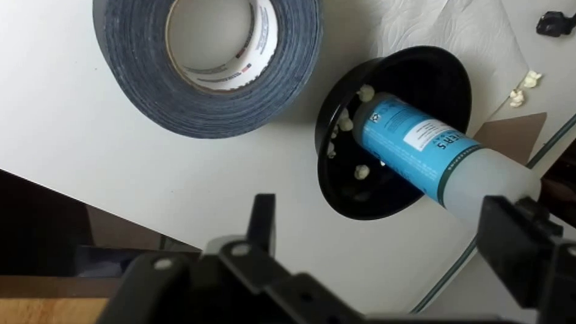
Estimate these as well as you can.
point <467, 133> depth value (cm) ... 57
estimated depth of point <308, 170> (cm) ... 47
point <358, 130> z distance from camera (cm) ... 45
point <313, 295> distance from lens (cm) ... 9
